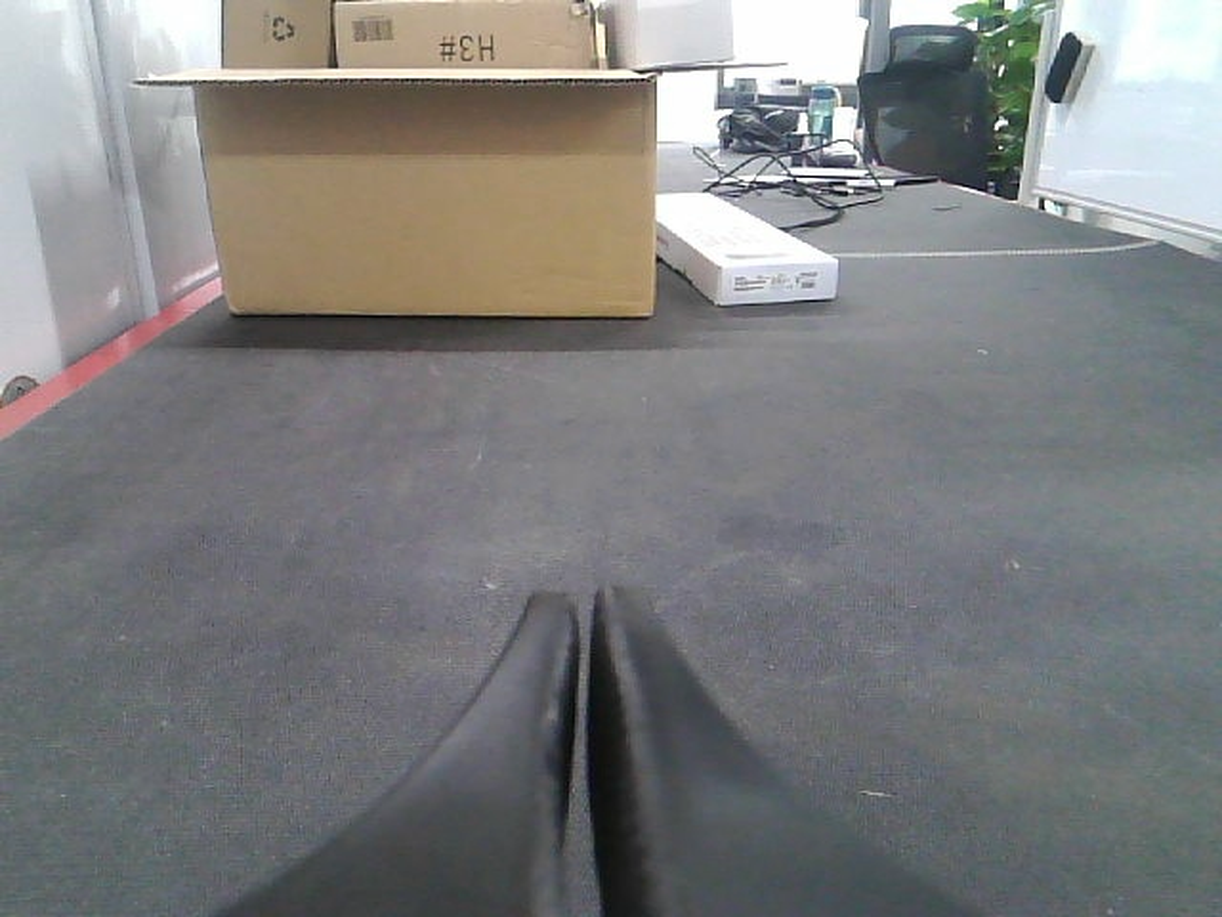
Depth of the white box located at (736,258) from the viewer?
42.0in
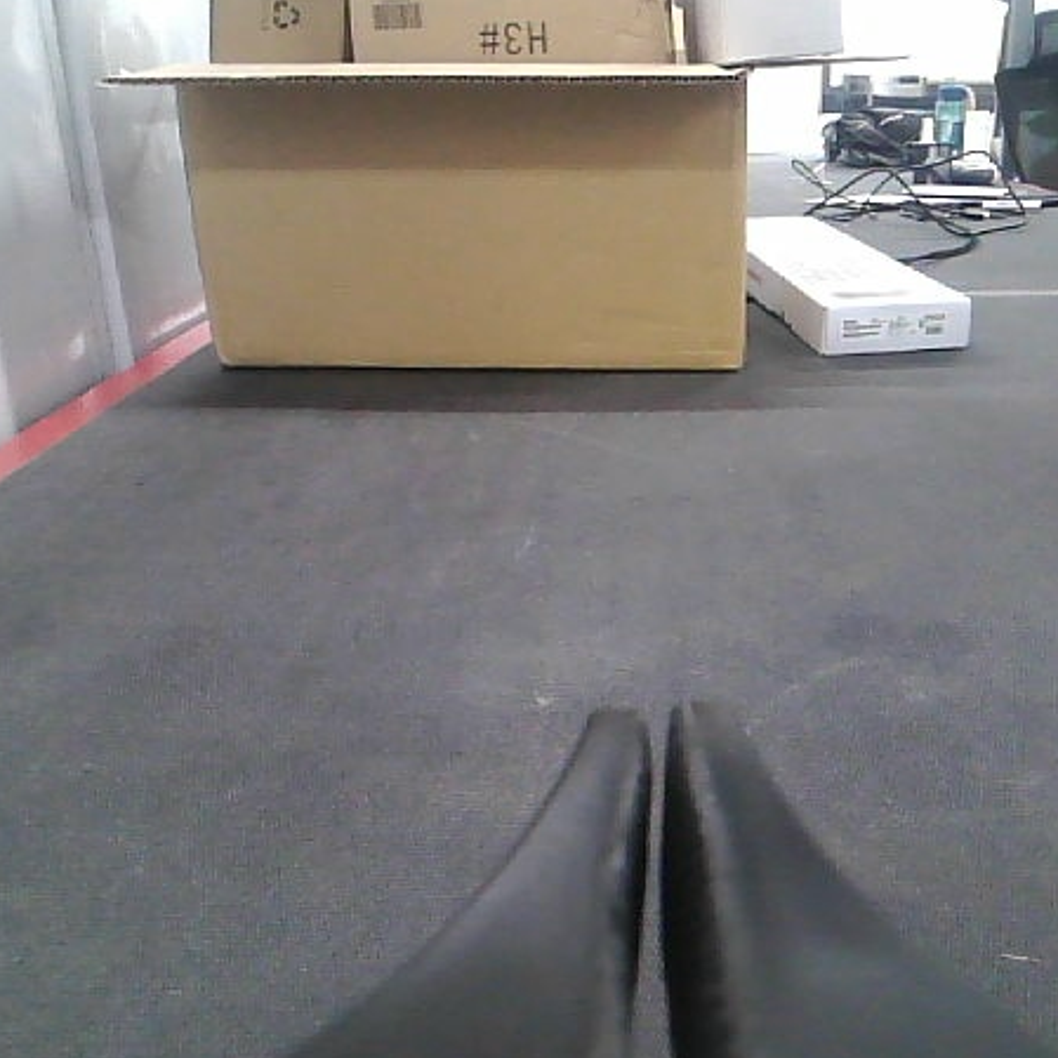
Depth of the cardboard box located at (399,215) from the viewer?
37.1in
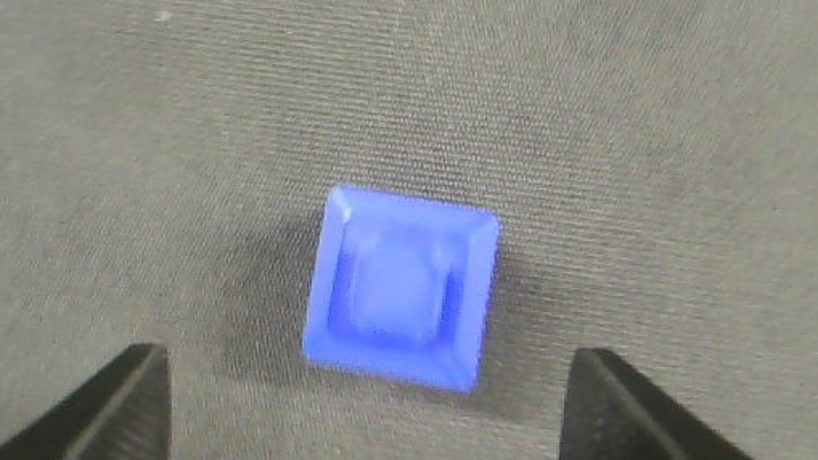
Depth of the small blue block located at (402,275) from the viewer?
7.6in
